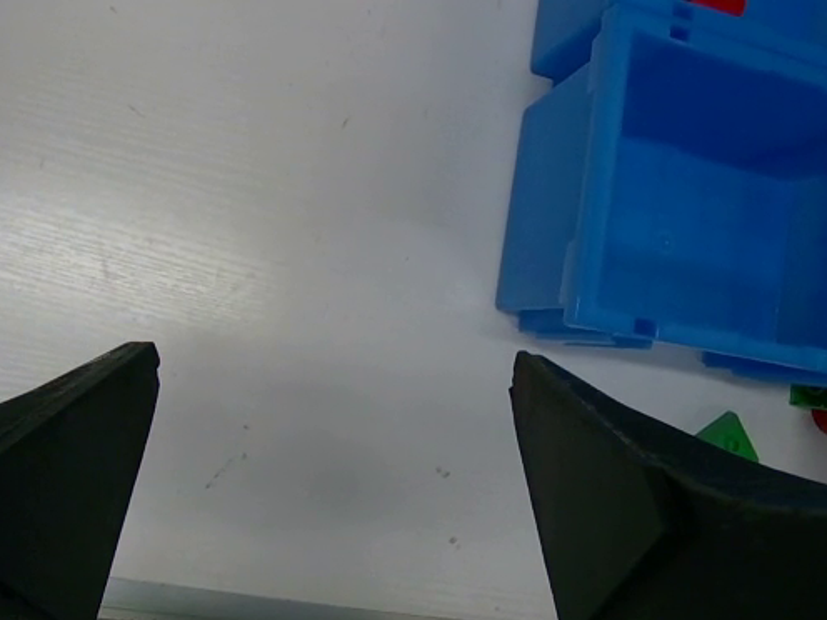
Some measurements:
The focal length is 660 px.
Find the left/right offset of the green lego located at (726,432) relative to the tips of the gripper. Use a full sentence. The sideways correction needed to align the end effector with the green lego located at (726,432) is 9.5 inches right.
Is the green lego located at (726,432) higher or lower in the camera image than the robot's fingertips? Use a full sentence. In the camera image, the green lego located at (726,432) appears lower than the robot's fingertips.
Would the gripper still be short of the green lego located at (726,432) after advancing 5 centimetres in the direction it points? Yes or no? yes
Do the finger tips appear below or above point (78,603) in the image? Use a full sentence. In the image, the finger tips are above point (78,603).
